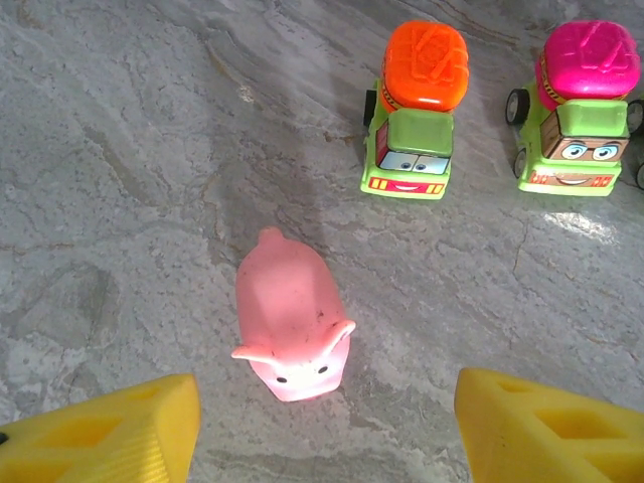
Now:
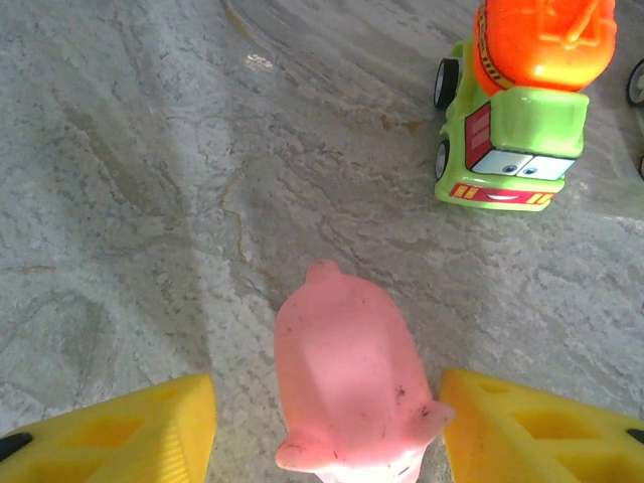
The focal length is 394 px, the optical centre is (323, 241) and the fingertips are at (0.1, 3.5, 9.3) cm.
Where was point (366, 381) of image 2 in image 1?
[296, 306]
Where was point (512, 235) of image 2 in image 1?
[420, 218]
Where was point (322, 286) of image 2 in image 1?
[269, 244]
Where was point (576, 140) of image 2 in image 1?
[445, 144]
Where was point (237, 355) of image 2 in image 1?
[212, 308]
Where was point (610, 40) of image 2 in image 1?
[463, 78]
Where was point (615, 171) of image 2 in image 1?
[496, 171]
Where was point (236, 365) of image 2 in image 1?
[211, 315]
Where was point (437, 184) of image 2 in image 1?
[361, 180]
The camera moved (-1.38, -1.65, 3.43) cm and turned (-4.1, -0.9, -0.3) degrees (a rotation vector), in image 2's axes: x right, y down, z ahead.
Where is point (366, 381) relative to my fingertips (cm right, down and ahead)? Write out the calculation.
In image 1: (296, 306)
Lens distortion: small
With the camera's turn undone = (296, 306) rotated by (4.1, 0.9, 0.3) degrees = (302, 277)
Parallax in y = 277 - 381 = -104 px
Pixels from centre = 277 - 241 = 36 px
Depth = (focal length · move down - pixels from centre · move ahead) / parallax = (394 · (-1.65) - 36 · 3.43) / (-104) = (-650.1 - 123.48) / (-104) = -773.58 / (-104) = 7.4 cm
Right of the camera = (x - centre x) · depth / focal length = (366 - 323) · 7.4 / 394 = 0.8 cm
Down from the camera = (y - centre y) · depth / focal length = (381 - 241) · 7.4 / 394 = 2.6 cm
From the fingertips = (right, down, depth) - fingertips = (0.8, 2.6, 7.4) - (0.1, 3.5, 9.3) = (0.7, -0.9, -1.9) cm
If I closed now, would that point be between the fingertips? maybe
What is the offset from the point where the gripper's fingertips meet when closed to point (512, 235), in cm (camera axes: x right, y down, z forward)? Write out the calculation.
In image 1: (420, 218)
Lens distortion: small
With the camera's turn undone = (420, 218) rotated by (4.1, 0.9, 0.3) degrees = (427, 190)
Parallax in x = 427 - 512 = -85 px
Pixels from centre = 427 - 323 = 104 px
Depth = (focal length · move right - pixels from centre · move ahead) / parallax = (394 · (-1.38) - 104 · 3.43) / (-85) = (-543.72 - 356.72) / (-85) = -900.44 / (-85) = 10.6 cm
Right of the camera = (x - centre x) · depth / focal length = (512 - 323) · 10.6 / 394 = 5.1 cm
Down from the camera = (y - centre y) · depth / focal length = (235 - 241) · 10.6 / 394 = -0.2 cm
From the fingertips = (right, down, depth) - fingertips = (5.1, -0.2, 10.6) - (0.1, 3.5, 9.3) = (5.0, -3.7, 1.3) cm
If I closed now, would that point be between the fingertips? no
